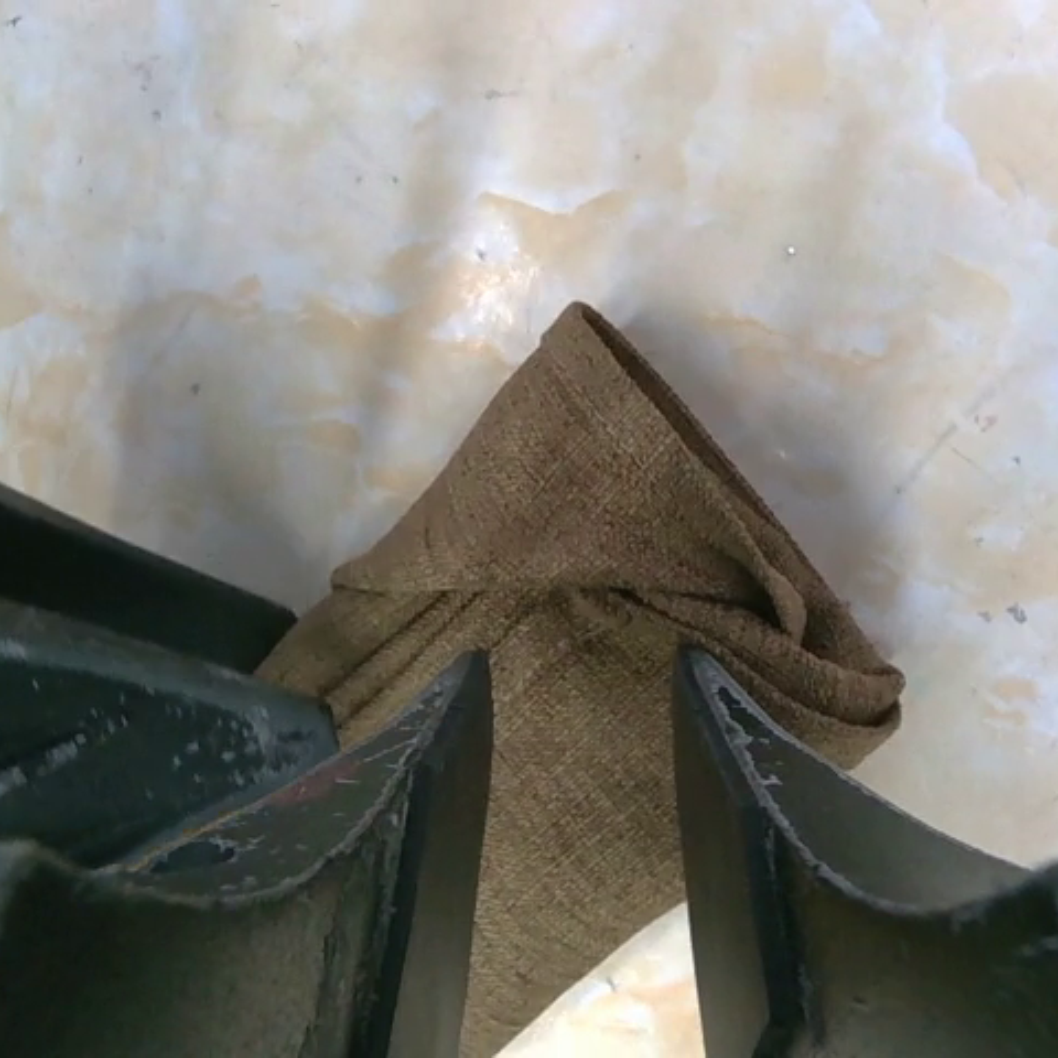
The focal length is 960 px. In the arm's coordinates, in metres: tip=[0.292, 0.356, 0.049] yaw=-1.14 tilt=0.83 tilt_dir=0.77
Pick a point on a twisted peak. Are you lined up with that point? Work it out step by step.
Twisted peak: pixel (598, 486)
Spot straight below the gripper: (618, 644)
Error right in the image ≈ 0.000 m
Error up in the image ≈ 0.028 m
Image right, in the arm's axes = (cos(yaw), sin(yaw)) = (cos(-1.14), sin(-1.14)) = (0.418, -0.909)
Image up, in the arm's axes = (-sin(yaw), cos(yaw)) = (0.909, 0.418)
Move = error right · image right + error up · image up = 0.000 · (0.418, -0.909) + 0.028 · (0.909, 0.418) = (0.025, 0.012) m
Target = tip + move = (0.292, 0.356) + (0.025, 0.012) = (0.317, 0.368) m
Distance to move = √(0.025² + 0.012²) = 0.028 m
Lined up (within 0.02 m)? 0.028 ≥ 0.02, so no
